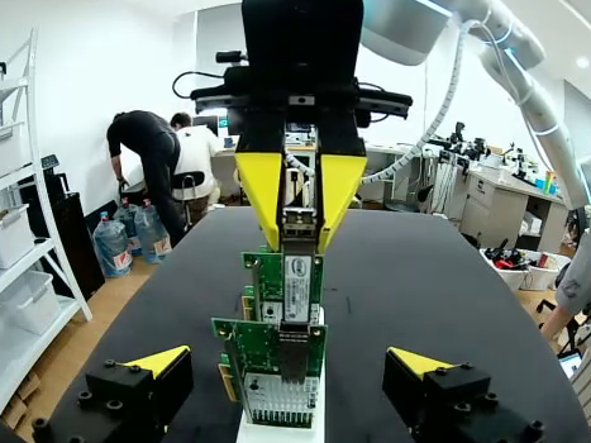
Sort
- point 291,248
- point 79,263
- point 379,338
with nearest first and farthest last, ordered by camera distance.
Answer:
point 291,248 → point 379,338 → point 79,263

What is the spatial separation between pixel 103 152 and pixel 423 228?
2.531 m

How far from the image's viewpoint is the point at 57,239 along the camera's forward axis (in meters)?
1.017

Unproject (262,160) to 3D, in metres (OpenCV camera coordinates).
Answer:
(-0.019, -0.036, 0.151)

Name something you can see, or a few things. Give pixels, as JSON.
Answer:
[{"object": "small metal optical module", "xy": [300, 230]}]

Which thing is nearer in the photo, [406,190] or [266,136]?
[266,136]

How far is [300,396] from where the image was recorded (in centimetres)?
15.4

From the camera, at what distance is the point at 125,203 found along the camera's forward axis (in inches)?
74.93

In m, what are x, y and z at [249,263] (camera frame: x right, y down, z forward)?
(-0.037, 0.034, 0.210)

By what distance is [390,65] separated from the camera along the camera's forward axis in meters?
2.528

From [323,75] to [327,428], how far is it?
0.300 meters

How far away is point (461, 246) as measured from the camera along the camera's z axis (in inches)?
21.43

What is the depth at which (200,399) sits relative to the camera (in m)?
0.220

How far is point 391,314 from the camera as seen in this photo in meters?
0.351

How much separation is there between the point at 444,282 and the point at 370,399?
282 mm

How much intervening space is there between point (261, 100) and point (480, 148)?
7.568 ft

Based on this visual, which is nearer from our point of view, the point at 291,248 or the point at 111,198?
the point at 291,248

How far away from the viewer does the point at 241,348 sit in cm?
14.5
